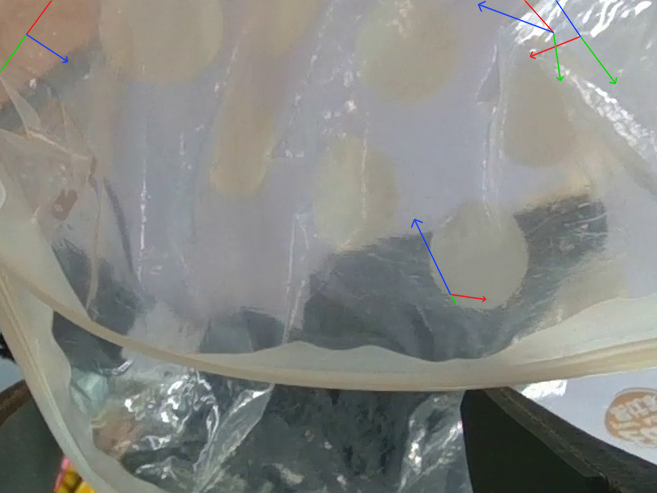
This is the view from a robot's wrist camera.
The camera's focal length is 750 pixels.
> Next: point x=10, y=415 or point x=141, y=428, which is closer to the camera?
Point x=10, y=415
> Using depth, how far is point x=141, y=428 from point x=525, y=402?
2.7 inches
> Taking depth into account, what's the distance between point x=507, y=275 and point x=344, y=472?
2.0 inches
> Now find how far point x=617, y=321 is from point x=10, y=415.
4.1 inches
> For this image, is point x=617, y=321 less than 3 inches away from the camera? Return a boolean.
False
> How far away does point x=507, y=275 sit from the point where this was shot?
5.5 inches
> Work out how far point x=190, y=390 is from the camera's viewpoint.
5.5 inches
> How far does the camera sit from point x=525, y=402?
4.8 inches
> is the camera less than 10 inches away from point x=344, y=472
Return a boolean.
True
